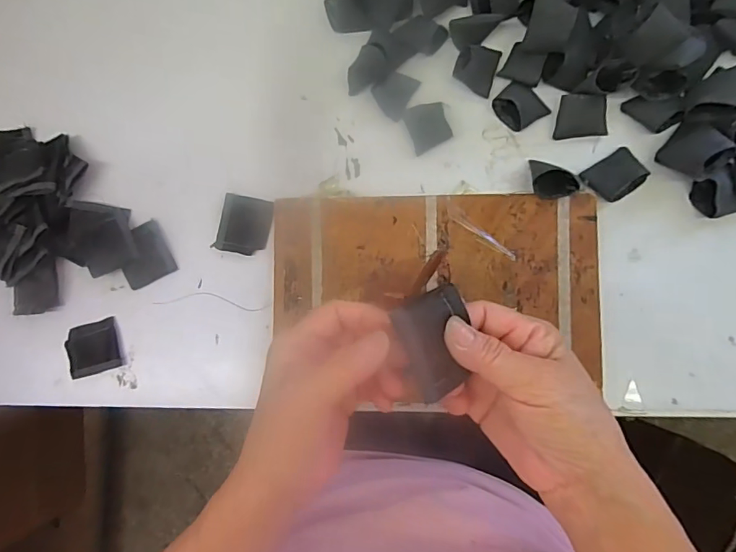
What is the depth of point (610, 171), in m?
0.39
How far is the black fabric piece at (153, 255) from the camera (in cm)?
45.0
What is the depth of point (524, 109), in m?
0.40
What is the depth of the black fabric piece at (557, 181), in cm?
39.8
